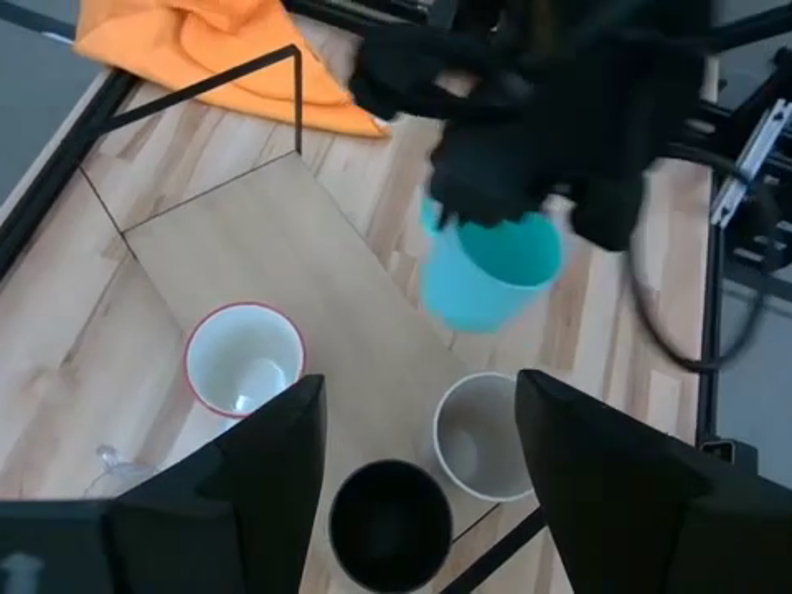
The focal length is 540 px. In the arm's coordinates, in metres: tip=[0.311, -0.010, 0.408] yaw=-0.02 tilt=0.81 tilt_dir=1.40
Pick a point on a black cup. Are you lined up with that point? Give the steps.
Black cup: pixel (391, 517)
Going straight down, the gripper lands at: (311, 522)
Error right in the picture: about 0.046 m
Error up in the picture: about -0.005 m
Picture right, in the arm's axes = (cos(yaw), sin(yaw)) = (cos(-0.02), sin(-0.02)) = (1.000, -0.020)
Picture up, in the arm's axes = (-sin(yaw), cos(yaw)) = (0.020, 1.000)
Move = error right * picture right + error up * picture up = 0.046 * (1.000, -0.020) + (-0.005) * (0.020, 1.000) = (0.046, -0.006) m
Goal = tip + move = (0.311, -0.010) + (0.046, -0.006) = (0.357, -0.016) m
Distance to move = sqrt(0.046^2 + (-0.006)^2) = 0.046 m
Lined up (within 0.02 m)? 0.046 >= 0.02, so no
